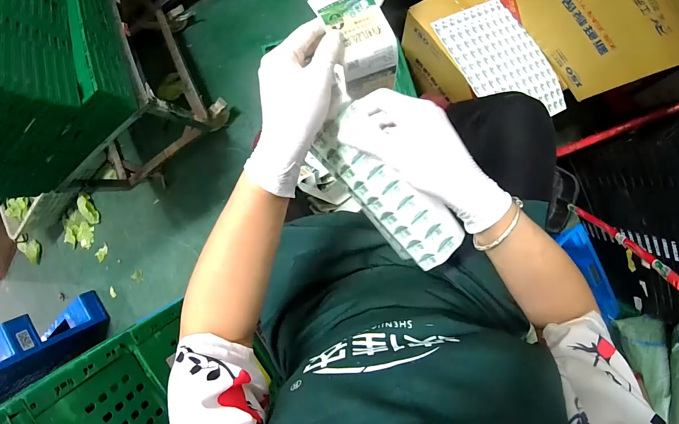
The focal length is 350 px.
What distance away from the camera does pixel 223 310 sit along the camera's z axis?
1.013 feet

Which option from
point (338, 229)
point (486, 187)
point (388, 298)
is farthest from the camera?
point (338, 229)

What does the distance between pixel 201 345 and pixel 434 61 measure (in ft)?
2.517

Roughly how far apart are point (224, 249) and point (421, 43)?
0.715 metres

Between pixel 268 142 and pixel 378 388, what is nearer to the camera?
pixel 378 388

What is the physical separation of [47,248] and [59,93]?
1.251 m

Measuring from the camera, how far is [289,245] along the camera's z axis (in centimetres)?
57.5

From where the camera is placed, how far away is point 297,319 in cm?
52.2

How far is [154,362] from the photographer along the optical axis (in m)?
0.411

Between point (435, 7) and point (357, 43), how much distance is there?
0.554 metres

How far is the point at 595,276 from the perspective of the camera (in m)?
0.921

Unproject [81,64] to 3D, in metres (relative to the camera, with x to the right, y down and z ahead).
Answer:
(-0.492, -0.300, 0.486)

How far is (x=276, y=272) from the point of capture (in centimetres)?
56.0

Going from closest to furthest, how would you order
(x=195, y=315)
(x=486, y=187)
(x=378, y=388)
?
(x=378, y=388) < (x=486, y=187) < (x=195, y=315)

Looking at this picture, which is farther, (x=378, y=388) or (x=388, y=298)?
(x=388, y=298)

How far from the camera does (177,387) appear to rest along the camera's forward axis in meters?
0.262

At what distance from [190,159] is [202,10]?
603mm

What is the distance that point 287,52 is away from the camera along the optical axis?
0.268 metres

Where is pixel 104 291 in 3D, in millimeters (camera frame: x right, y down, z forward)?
(-1028, 323, 1237)

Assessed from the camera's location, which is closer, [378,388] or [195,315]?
[378,388]

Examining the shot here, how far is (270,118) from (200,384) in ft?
0.777

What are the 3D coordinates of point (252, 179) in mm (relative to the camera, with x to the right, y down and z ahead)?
(-73, -28, 285)

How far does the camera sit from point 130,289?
4.086ft
